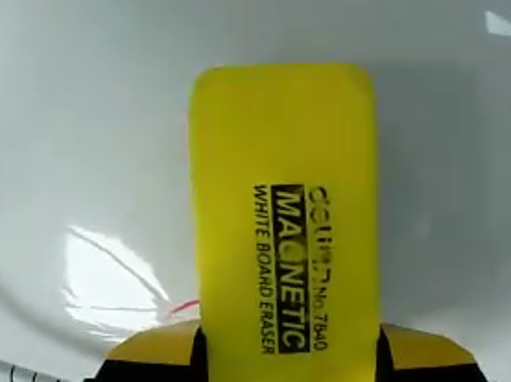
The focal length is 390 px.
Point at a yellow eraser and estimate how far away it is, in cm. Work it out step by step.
Pixel: (279, 133)
Endpoints: (198, 254), (377, 251)
Size in the image = √((377 − 198)² + (254 − 251)²) = 179 px
Physical size ≈ 4.3 cm
Distance = focal length × physical size ÷ size in the image = 390 × 4.3 ÷ 179 = 9.4 cm
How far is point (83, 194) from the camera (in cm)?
13.0
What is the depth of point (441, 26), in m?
0.131
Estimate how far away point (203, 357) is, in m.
0.087
